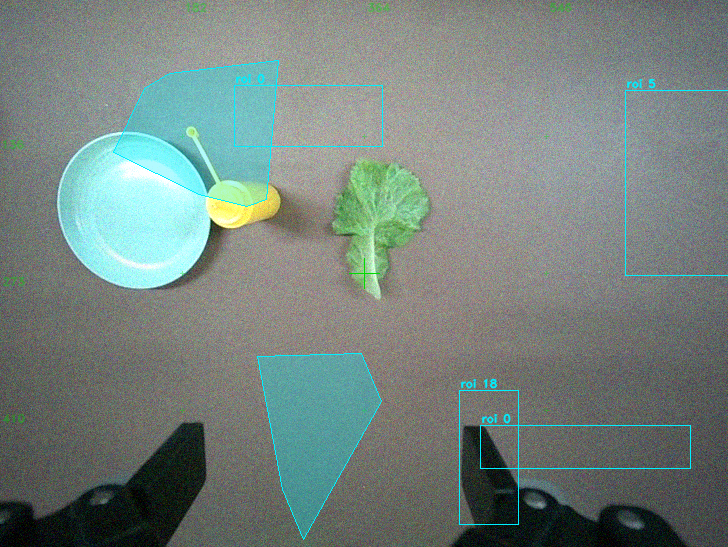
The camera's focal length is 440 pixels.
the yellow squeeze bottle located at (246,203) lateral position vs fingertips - left 10.7 cm
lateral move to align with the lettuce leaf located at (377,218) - right 2.9 cm
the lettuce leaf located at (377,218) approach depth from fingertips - 40.9 cm
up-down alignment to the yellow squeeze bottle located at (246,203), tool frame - up 9.9 cm
